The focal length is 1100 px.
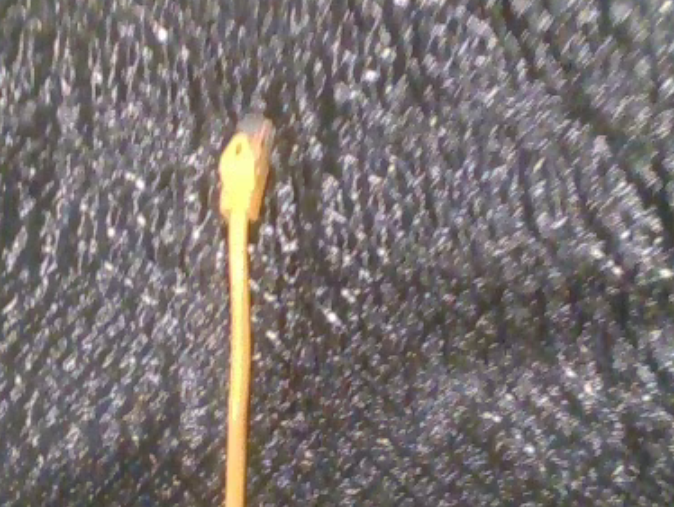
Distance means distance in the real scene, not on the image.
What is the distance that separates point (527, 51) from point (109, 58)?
142mm

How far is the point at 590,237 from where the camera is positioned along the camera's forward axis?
363mm

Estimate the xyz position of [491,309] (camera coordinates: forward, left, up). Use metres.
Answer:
(0.357, -0.050, -0.018)

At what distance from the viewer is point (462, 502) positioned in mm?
344

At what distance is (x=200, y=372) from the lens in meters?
0.352

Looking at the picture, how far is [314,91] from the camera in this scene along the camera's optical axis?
0.374 m

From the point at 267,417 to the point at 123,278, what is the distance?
0.066 meters

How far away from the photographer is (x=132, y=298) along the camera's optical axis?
357mm

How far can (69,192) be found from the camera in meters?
0.366

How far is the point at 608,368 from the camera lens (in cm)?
35.4

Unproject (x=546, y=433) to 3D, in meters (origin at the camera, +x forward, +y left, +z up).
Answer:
(0.349, -0.067, -0.057)

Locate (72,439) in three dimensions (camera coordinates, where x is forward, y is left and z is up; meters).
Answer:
(0.348, 0.084, -0.059)

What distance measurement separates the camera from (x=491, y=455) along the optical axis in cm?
34.7

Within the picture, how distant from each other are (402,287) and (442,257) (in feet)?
0.054

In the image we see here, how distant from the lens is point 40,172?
0.367m

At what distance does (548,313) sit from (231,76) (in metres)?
0.133

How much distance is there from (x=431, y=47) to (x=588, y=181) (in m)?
0.069
